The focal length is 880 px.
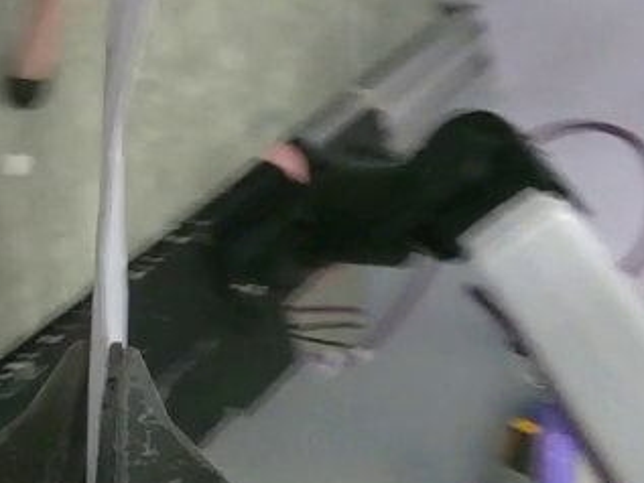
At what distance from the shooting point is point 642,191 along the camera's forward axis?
0.785 meters

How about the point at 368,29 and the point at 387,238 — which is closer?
the point at 387,238

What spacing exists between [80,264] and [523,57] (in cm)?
48.7

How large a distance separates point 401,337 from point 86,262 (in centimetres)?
32.2

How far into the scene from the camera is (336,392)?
0.607 metres

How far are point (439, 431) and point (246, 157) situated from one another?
1.101ft

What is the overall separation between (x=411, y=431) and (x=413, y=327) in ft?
0.264

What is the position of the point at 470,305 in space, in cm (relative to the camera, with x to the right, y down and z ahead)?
(12.0, 5.4, 77.7)

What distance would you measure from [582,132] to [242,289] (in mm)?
398

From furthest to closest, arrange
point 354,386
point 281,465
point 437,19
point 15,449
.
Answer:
1. point 437,19
2. point 354,386
3. point 281,465
4. point 15,449

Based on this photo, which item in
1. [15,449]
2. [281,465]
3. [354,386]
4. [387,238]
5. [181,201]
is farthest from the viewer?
[354,386]

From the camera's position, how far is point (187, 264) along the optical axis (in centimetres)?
47.2

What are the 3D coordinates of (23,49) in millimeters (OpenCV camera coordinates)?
(-132, -86, 376)

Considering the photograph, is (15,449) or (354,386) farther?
(354,386)

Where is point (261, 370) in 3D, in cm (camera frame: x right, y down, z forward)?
(-3.8, 7.7, 52.9)

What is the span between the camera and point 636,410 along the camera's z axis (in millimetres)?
425

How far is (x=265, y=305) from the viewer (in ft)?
1.720

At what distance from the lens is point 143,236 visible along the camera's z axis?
44.7 cm

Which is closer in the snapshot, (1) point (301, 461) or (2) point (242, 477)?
(2) point (242, 477)

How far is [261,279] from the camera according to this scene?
20.17 inches

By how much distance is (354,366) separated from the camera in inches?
24.59

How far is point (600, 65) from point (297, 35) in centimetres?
30.1

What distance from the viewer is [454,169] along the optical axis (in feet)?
1.563
